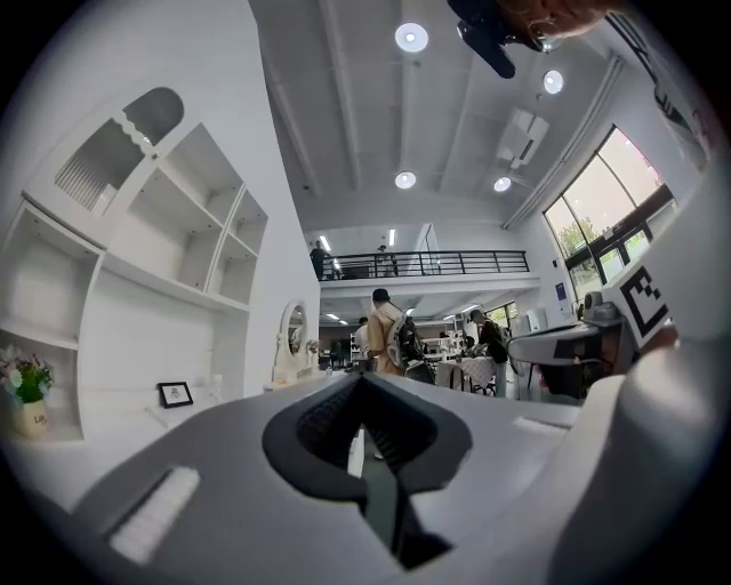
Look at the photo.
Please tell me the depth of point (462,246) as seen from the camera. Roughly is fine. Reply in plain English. That's 5.2 meters.
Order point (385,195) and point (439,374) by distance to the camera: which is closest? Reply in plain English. It's point (439,374).
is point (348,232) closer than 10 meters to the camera Yes
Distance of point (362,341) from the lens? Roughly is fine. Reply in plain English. Depth: 3.2 meters.
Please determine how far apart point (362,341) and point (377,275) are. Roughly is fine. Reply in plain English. 2.3 meters
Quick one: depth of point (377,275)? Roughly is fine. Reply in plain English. 5.0 meters from the camera.
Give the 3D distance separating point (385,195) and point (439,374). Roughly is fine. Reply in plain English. ~5.5 meters
